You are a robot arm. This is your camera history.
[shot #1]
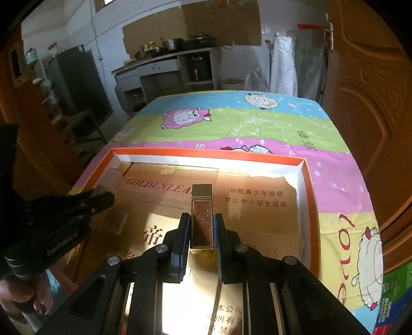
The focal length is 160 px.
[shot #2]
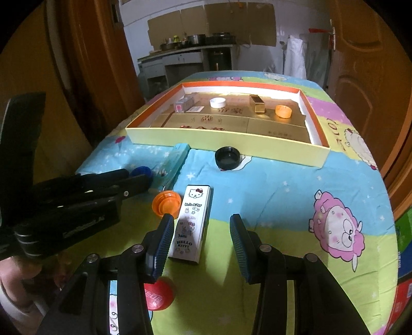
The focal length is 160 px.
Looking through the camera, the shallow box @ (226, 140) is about 18.7 centimetres away.
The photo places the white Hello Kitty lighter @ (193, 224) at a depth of 13.3 centimetres.
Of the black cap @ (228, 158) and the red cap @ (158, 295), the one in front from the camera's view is the red cap.
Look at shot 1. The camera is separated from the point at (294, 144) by 23.5 centimetres.
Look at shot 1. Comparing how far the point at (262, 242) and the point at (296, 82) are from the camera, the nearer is the point at (262, 242).
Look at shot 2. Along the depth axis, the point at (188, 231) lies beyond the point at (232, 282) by 2.6 centimetres.
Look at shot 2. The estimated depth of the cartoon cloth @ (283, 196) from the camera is 14.9 centimetres.
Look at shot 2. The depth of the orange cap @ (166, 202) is 16.2 centimetres.
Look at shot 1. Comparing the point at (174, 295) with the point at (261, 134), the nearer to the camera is the point at (174, 295).
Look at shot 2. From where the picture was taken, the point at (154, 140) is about 22.9 centimetres away.
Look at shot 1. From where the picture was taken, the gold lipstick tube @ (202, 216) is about 12.2 centimetres away.
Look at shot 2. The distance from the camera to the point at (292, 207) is 13.8 centimetres.
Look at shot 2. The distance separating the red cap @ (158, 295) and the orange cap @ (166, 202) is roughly 9.4 centimetres.
